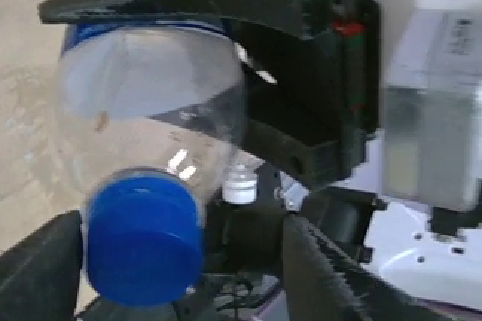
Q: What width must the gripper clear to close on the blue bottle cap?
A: 2.8 cm
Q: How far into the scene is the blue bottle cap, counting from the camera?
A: 13.5 cm
